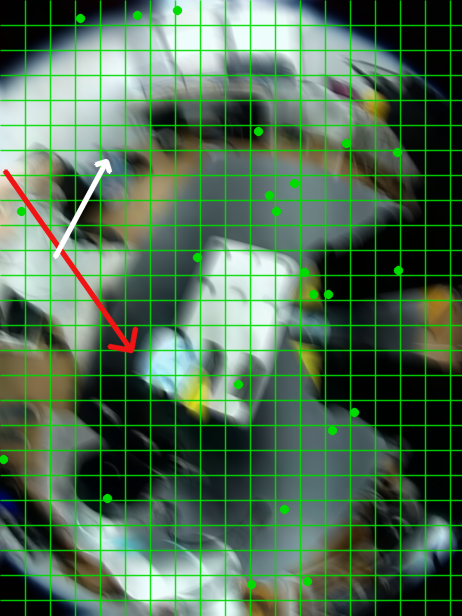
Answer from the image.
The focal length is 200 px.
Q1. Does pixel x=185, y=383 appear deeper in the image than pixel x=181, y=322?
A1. No

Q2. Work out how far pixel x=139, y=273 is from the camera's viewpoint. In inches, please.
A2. Pixel x=139, y=273 sits about 15.8 inches away.

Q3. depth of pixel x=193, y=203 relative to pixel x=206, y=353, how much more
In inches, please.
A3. Around 4.1 inches deeper.

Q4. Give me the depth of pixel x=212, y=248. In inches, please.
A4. It's about 15.4 inches away.

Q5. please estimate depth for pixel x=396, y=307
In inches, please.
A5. 12.2 inches from the camera.

